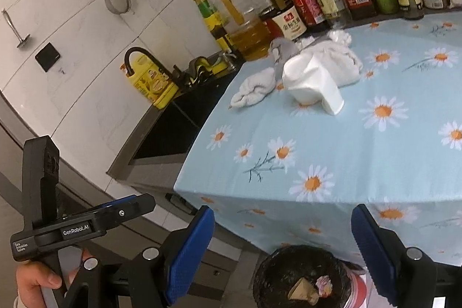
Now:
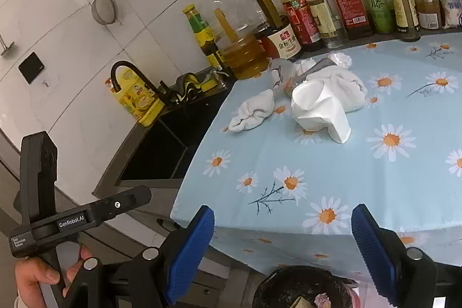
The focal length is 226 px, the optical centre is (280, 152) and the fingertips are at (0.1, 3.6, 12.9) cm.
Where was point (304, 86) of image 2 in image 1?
[296, 59]
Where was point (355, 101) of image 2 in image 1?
[349, 74]
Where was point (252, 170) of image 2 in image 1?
[249, 142]
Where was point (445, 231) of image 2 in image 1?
[435, 205]
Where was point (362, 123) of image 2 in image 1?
[356, 96]
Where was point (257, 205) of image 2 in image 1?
[249, 173]
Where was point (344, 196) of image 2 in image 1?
[330, 165]
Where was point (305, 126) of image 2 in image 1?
[301, 100]
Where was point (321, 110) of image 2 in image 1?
[310, 80]
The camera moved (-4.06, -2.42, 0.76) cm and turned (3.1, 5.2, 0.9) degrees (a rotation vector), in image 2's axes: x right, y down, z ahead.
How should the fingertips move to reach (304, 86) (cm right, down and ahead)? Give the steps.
In image 1: (296, 59)
Lens distortion: small
With the camera's turn undone = (296, 59) rotated by (-3.1, -5.2, -0.9) degrees = (274, 73)
Parallax in x = 274 - 304 = -30 px
Pixels from centre = 274 - 280 = -6 px
Depth = (focal length · move right - pixels from centre · move ahead) / parallax = (226 · (-4.06) - (-6) · 0.76) / (-30) = (-917.56 - (-4.56)) / (-30) = -913 / (-30) = 30.4 cm
Right of the camera ≈ 3.3 cm
Down from the camera ≈ -9.1 cm
From the fingertips = (right, down, depth) - fingertips = (3.3, -9.1, 30.4) - (0.1, 3.6, 12.9) = (3.2, -12.7, 17.5) cm
Between the fingers? no
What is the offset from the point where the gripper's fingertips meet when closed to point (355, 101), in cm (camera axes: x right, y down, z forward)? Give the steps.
In image 1: (349, 74)
Lens distortion: small
With the camera's turn undone = (349, 74) rotated by (-3.1, -5.2, -0.9) degrees = (325, 88)
Parallax in x = 325 - 355 = -30 px
Pixels from centre = 325 - 280 = 45 px
Depth = (focal length · move right - pixels from centre · move ahead) / parallax = (226 · (-4.06) - 45 · 0.76) / (-30) = (-917.56 - 34.2) / (-30) = -951.76 / (-30) = 31.7 cm
Right of the camera ≈ 11.1 cm
Down from the camera ≈ -7.5 cm
From the fingertips = (right, down, depth) - fingertips = (11.1, -7.5, 31.7) - (0.1, 3.6, 12.9) = (11.0, -11.1, 18.8) cm
Between the fingers? no
